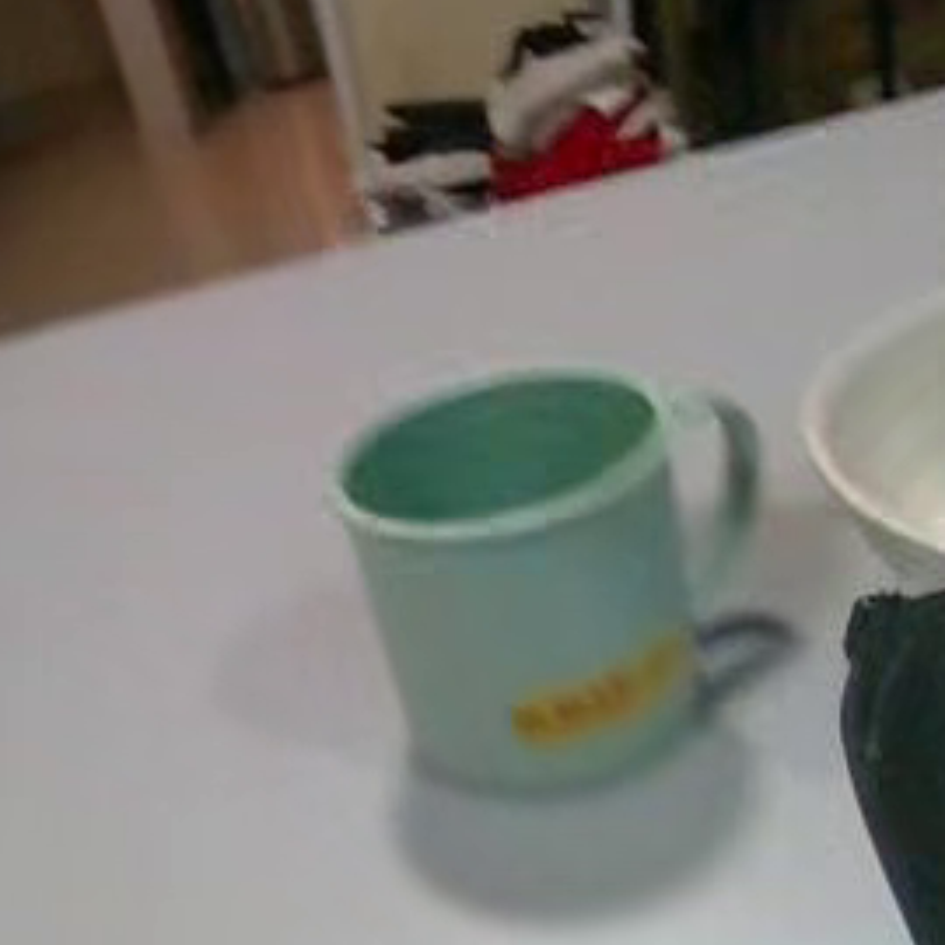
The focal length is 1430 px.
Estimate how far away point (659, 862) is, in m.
0.32
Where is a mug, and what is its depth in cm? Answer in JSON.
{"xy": [582, 673], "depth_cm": 32.6}
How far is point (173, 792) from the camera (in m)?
0.39
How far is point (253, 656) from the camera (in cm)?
43.2
